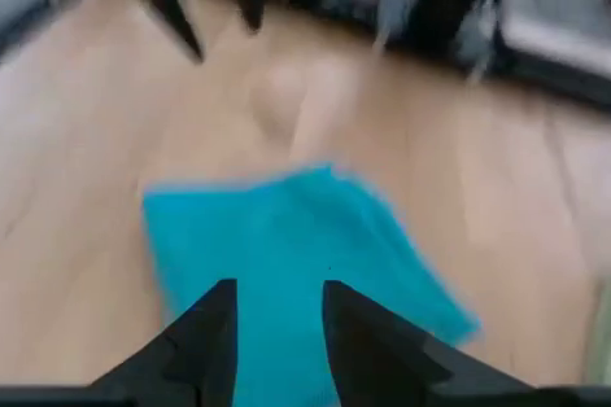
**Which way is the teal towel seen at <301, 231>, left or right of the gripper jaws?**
right

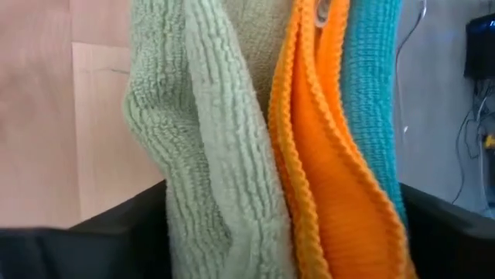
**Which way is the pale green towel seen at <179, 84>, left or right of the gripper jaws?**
left

